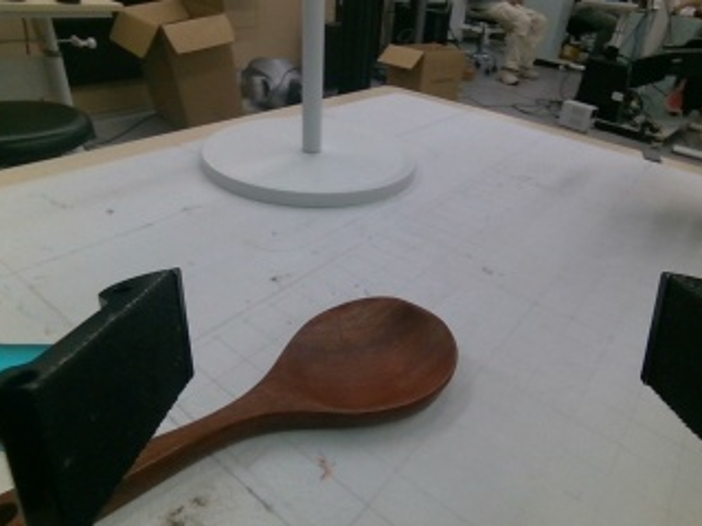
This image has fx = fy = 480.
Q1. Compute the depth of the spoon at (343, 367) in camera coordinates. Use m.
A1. 0.231 meters

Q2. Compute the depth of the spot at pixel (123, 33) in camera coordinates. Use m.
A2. 2.074 meters

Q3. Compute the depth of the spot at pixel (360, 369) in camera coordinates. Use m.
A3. 0.231 meters

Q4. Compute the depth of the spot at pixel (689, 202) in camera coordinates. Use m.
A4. 0.468 meters

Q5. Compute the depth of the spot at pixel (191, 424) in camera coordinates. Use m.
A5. 0.196 meters

